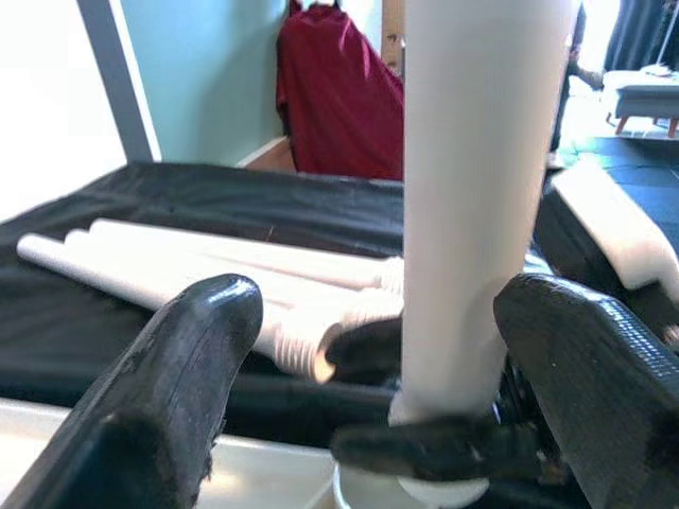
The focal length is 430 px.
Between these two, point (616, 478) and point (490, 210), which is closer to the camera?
point (616, 478)

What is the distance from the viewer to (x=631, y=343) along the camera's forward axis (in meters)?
0.06

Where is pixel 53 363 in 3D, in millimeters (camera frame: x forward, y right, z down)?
(329, -226, 85)

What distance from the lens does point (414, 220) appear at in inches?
4.35

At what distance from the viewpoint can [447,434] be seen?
0.14 meters

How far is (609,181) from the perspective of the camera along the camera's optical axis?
12.1cm

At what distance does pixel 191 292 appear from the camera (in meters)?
0.08

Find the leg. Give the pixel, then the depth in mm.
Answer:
[476, 191], 98 mm

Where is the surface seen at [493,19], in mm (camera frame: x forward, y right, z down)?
(81, 29, -46)

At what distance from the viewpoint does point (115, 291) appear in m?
0.40

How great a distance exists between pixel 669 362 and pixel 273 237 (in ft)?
1.49

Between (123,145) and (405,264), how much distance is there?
2.842 feet

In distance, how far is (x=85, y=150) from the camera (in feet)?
2.45

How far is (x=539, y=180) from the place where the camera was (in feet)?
0.34

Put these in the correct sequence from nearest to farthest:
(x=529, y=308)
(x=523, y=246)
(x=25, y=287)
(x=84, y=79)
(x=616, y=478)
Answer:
(x=616, y=478), (x=529, y=308), (x=523, y=246), (x=25, y=287), (x=84, y=79)

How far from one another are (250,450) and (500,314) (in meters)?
0.20

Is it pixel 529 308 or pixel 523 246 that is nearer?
pixel 529 308

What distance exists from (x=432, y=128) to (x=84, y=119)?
824mm
